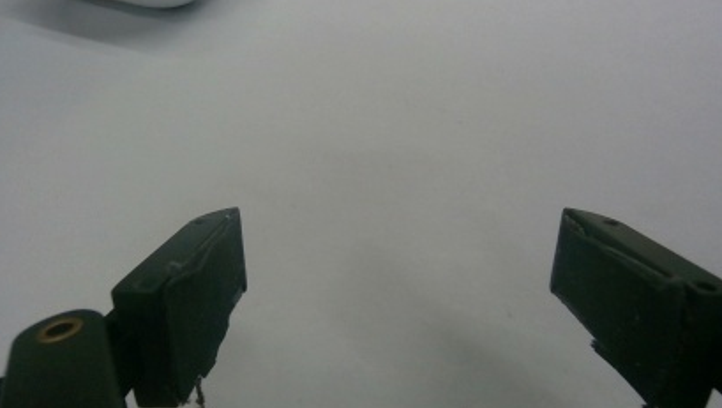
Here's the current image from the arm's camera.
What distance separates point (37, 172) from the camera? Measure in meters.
0.173
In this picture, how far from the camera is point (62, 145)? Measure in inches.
7.2
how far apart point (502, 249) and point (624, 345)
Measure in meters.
0.083
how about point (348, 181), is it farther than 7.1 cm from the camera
yes
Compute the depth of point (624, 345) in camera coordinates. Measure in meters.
0.073
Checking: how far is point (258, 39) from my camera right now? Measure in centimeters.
23.3
